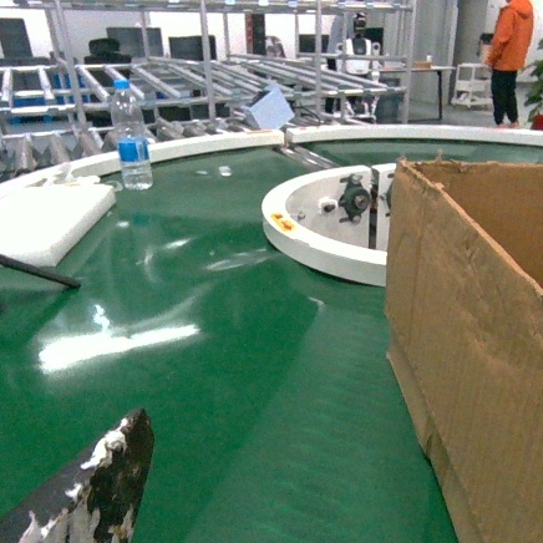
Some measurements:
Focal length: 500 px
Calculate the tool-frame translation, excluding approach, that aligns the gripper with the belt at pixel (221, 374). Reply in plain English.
The alignment correction needed for the belt at pixel (221, 374) in the end effector's frame is 4.1 inches left and 9.4 inches down.

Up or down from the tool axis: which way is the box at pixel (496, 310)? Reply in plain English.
To aim directly at the box at pixel (496, 310), the end effector must shift, in its own frame, down.

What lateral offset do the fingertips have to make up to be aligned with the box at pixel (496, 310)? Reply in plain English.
Compared with the fingertips, the box at pixel (496, 310) sits off to the side by 3.1 inches right.

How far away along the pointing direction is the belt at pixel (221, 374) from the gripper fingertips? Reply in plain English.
Ignoring sideways offset, the belt at pixel (221, 374) is ahead of the fingertips along the gripper's axis by 12.7 inches.

